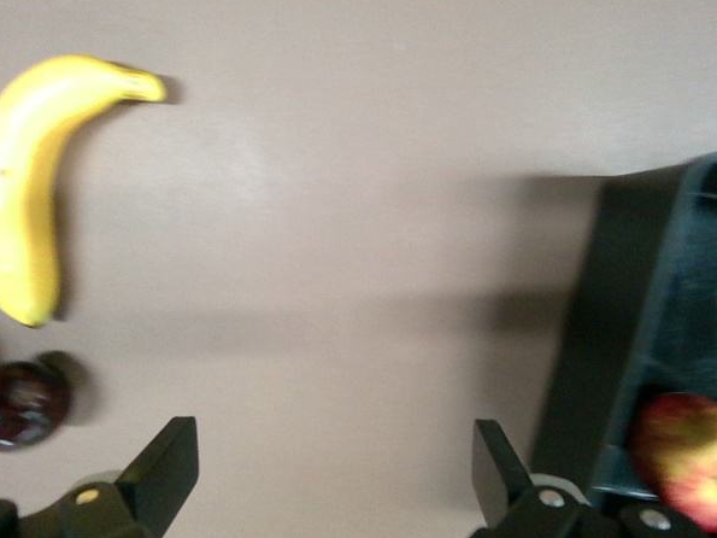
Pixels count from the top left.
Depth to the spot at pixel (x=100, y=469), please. Estimated at 36.7 centimetres.
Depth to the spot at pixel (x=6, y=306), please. Estimated at 31.0 centimetres.
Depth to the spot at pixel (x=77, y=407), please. Estimated at 35.7 centimetres.
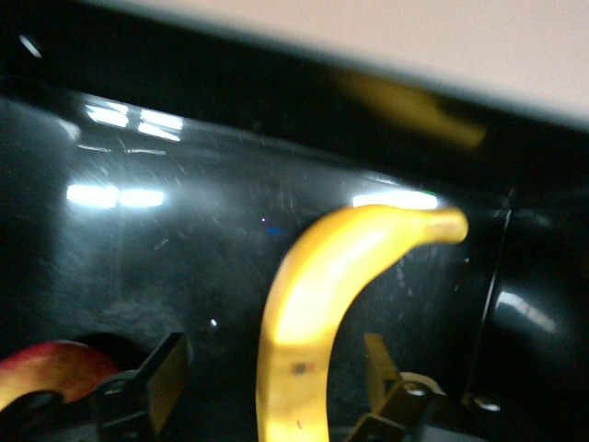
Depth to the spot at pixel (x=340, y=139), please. Estimated at 17.7 centimetres.
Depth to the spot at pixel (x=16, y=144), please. Estimated at 19.4 centimetres.
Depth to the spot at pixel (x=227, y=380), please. Estimated at 20.1 centimetres.
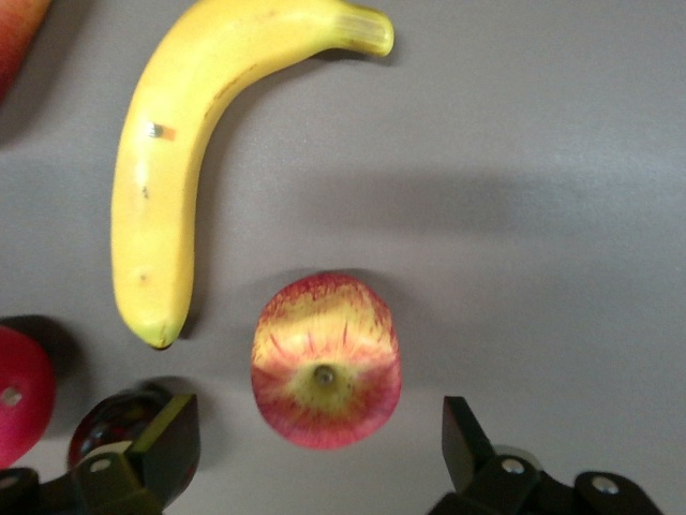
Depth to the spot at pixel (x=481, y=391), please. Estimated at 23.7 centimetres.
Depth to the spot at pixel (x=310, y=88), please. Estimated at 20.8 centimetres.
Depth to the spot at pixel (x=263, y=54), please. Estimated at 17.7 centimetres.
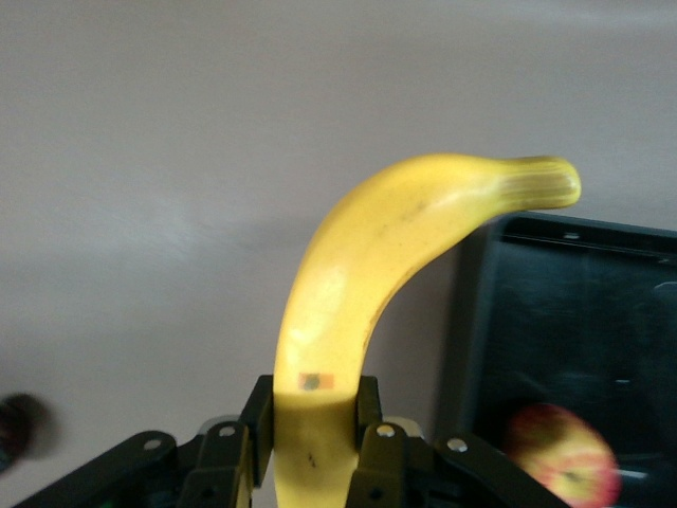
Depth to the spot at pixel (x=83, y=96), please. Estimated at 33.8 centimetres.
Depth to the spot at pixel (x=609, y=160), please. Estimated at 32.8 centimetres.
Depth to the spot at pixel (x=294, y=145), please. Estimated at 33.6 centimetres.
